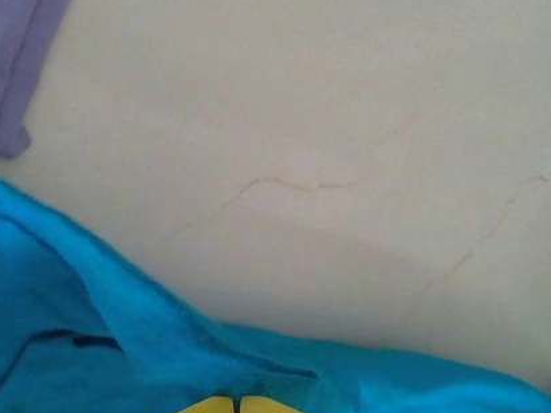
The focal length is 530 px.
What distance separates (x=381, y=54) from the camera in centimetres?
34.8

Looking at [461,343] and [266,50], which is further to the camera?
[461,343]

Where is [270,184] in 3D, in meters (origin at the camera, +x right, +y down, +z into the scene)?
(-0.004, -0.013, 0.314)

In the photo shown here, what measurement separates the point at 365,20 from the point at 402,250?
0.15 m

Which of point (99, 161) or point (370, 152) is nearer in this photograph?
point (99, 161)

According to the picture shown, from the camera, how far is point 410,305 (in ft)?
1.24

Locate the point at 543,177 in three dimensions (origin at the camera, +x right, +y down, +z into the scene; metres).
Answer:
(0.213, -0.023, 0.439)

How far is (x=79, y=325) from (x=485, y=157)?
0.31 m

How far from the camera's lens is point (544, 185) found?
17.35 inches

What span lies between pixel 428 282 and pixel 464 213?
0.06m

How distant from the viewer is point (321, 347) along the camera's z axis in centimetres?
33.0

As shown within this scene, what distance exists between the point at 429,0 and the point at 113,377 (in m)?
0.31

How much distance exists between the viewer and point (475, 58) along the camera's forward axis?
390 millimetres

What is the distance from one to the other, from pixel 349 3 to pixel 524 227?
23.1cm

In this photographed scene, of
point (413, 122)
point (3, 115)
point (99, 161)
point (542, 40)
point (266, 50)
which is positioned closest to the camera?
point (3, 115)

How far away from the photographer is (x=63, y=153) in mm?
254

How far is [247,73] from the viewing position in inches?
11.87

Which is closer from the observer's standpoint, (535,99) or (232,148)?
(232,148)

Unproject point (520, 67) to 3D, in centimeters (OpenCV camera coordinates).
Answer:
(18.3, -10.4, 41.5)

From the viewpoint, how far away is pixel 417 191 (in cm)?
37.3

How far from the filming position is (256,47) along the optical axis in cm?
30.3

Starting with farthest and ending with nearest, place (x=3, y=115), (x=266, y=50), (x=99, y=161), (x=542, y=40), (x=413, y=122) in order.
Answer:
(x=542, y=40) → (x=413, y=122) → (x=266, y=50) → (x=99, y=161) → (x=3, y=115)

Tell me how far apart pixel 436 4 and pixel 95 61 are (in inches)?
9.18
